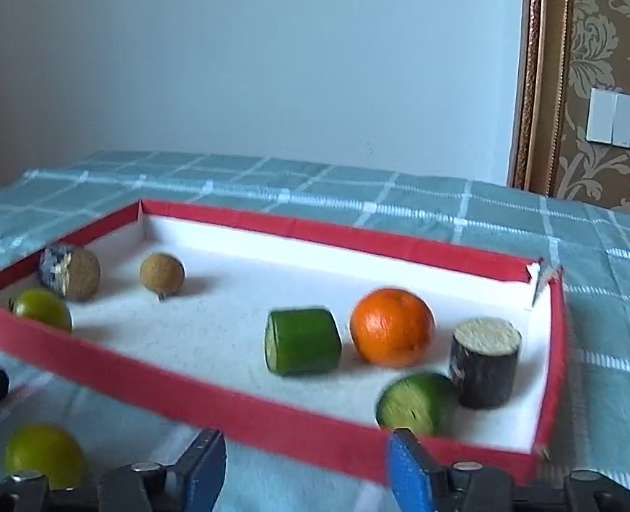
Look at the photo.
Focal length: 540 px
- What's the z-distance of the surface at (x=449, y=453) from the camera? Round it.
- about 0.18 metres
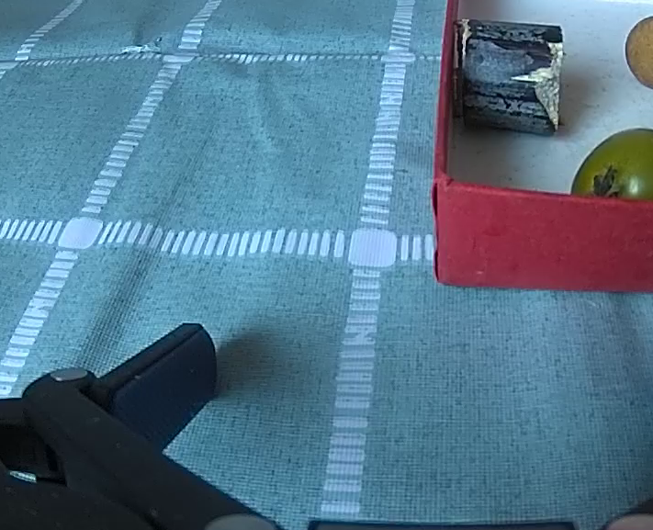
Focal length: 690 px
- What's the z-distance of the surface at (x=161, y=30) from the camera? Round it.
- about 0.29 metres
